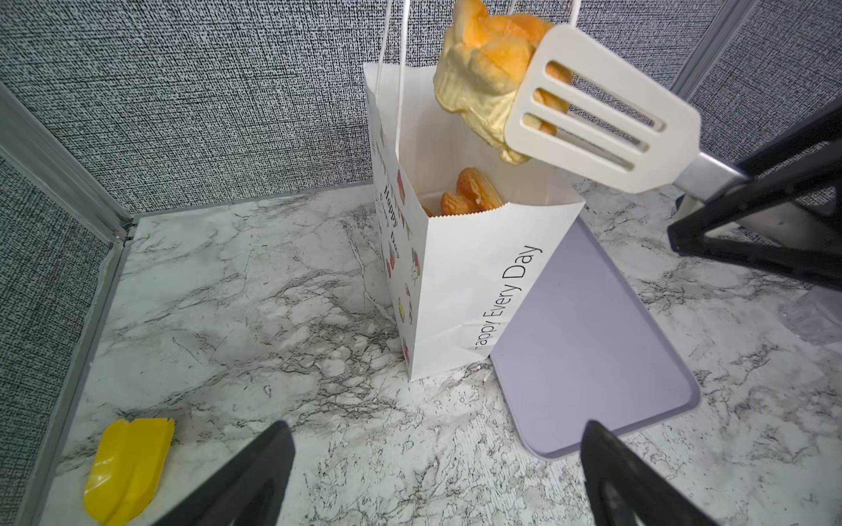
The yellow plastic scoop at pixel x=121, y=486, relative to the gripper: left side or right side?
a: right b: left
b: left
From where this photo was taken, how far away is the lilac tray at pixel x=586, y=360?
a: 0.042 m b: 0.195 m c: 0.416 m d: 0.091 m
c: 0.416 m
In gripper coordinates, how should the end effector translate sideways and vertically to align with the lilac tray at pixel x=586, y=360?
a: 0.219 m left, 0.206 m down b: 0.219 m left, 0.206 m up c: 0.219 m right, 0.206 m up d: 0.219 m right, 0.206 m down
d: 0.219 m right, 0.206 m down
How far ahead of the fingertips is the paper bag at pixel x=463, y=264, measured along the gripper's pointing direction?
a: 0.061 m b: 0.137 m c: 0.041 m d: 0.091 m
b: 0.137 m
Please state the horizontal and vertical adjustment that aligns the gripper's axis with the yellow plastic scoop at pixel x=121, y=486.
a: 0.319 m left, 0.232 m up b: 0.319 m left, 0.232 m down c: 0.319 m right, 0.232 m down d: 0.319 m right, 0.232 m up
b: 0.319 m left, 0.232 m down
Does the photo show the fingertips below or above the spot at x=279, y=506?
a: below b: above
b: above
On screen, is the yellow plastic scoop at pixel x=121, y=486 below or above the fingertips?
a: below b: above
a: below
